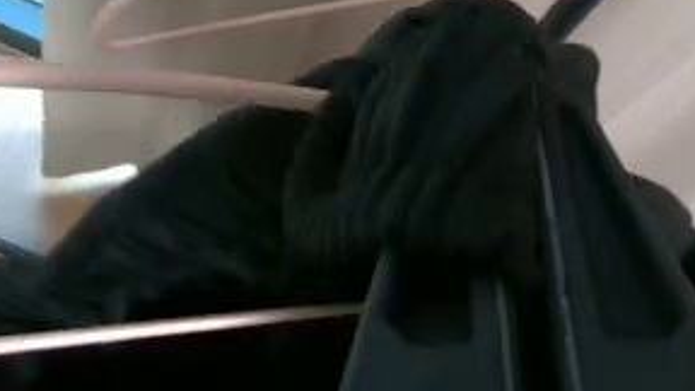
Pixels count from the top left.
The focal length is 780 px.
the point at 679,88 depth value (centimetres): 75.0
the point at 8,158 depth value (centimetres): 124.5
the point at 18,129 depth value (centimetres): 126.9
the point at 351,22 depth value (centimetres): 86.2
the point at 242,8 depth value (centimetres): 90.4
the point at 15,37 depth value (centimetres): 133.4
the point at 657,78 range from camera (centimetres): 74.9
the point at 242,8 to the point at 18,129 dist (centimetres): 54.5
